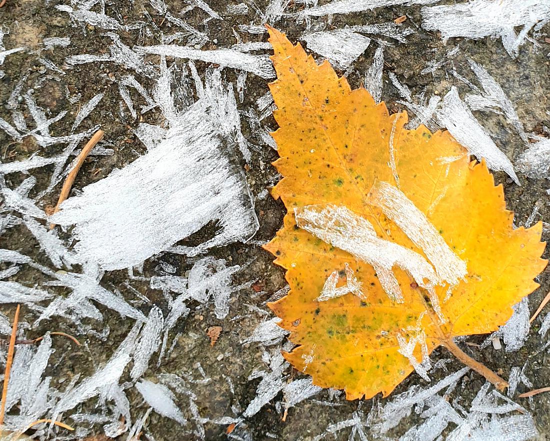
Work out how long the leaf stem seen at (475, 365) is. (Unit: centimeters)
~1.1 cm

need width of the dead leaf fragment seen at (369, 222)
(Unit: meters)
~0.036 m

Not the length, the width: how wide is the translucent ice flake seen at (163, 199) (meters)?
~0.016 m

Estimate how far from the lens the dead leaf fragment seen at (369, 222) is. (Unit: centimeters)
~8.0 cm

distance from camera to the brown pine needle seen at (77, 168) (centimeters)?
~8.6 cm

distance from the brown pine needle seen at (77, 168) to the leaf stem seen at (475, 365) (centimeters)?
~6.5 cm

